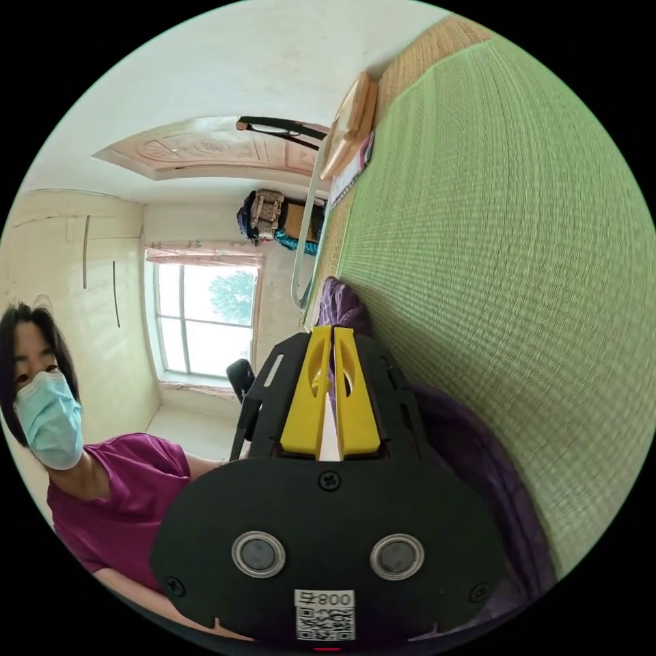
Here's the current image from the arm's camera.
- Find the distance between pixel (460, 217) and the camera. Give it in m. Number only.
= 0.25
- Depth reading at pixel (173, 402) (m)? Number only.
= 5.29
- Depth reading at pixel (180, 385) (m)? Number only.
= 5.16
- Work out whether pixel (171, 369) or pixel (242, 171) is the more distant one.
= pixel (171, 369)
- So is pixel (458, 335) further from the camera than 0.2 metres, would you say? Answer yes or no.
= Yes
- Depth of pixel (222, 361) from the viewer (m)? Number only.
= 5.53
